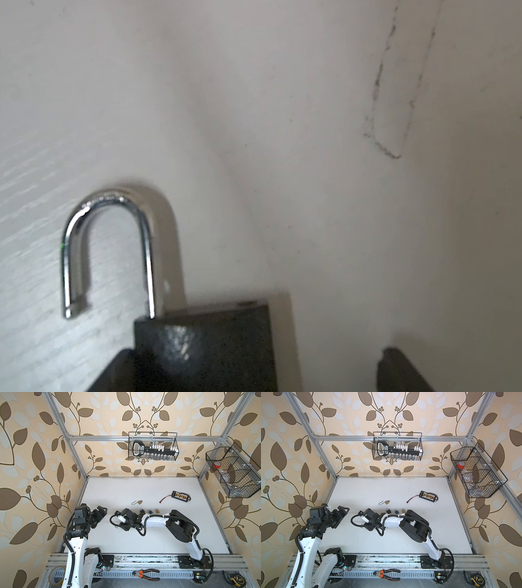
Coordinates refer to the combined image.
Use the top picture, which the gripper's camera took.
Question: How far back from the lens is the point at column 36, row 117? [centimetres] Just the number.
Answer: 10.9

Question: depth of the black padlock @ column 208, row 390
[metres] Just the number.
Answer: 0.094

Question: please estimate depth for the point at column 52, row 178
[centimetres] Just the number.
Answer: 10.8

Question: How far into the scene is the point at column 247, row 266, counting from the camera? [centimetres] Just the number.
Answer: 10.6

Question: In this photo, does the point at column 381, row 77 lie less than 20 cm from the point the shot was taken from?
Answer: yes

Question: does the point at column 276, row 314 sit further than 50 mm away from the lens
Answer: yes

